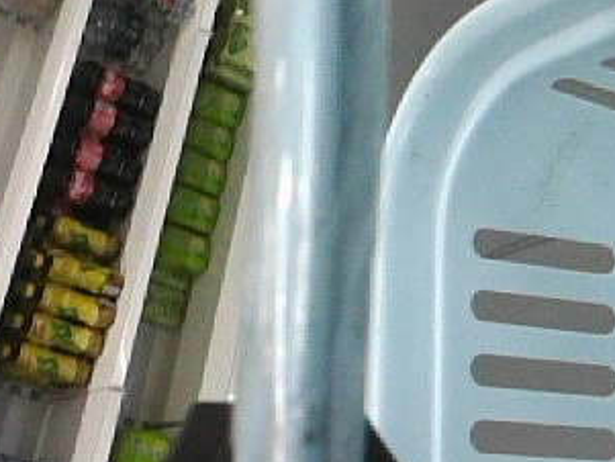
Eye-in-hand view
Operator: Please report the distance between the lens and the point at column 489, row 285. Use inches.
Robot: approximately 10.7 inches
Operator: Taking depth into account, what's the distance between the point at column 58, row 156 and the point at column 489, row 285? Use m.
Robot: approximately 2.122 metres
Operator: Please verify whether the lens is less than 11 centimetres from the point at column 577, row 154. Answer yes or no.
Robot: no
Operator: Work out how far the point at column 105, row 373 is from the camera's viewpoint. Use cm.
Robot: approximately 213.5 centimetres
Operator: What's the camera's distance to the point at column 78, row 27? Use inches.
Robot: approximately 88.2 inches
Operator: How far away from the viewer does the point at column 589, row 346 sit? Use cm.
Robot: approximately 27.6 centimetres
